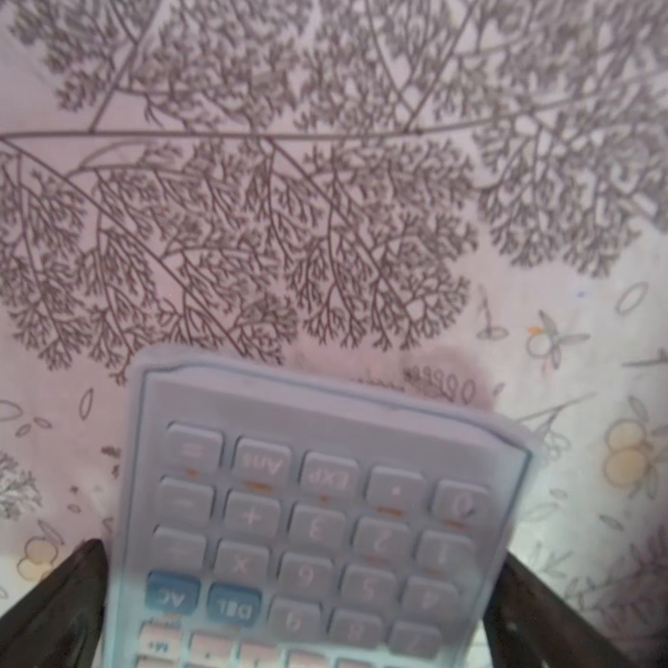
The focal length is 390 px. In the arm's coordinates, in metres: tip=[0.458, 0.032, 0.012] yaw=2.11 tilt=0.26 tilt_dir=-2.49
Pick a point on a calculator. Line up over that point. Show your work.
Calculator: at (312, 515)
Spot straight below the gripper: (289, 563)
Error right in the picture ≈ 0.006 m
Error up in the picture ≈ 0.021 m
Picture right, in the arm's axes = (cos(yaw), sin(yaw)) = (cos(2.11), sin(2.11)) = (-0.513, 0.858)
Picture up, in the arm's axes = (-sin(yaw), cos(yaw)) = (-0.858, -0.513)
Move = error right × picture right + error up × picture up = 0.006 × (-0.513, 0.858) + 0.021 × (-0.858, -0.513) = (-0.021, -0.006) m
Target = tip + move = (0.458, 0.032) + (-0.021, -0.006) = (0.437, 0.026) m
Distance to move = √((-0.021)² + (-0.006)²) = 0.022 m
Lined up before moving (within 0.02 m)? 0.022 ≥ 0.02, so no
